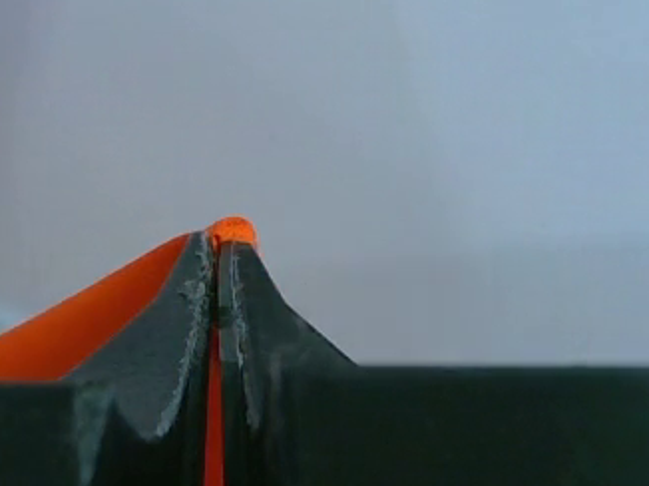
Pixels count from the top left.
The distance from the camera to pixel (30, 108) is 78.8 cm.
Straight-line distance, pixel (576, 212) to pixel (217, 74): 39.8 cm.
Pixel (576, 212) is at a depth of 84.4 cm.
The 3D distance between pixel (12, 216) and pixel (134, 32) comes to 27.7 cm.
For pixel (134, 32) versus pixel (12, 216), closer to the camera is pixel (134, 32).
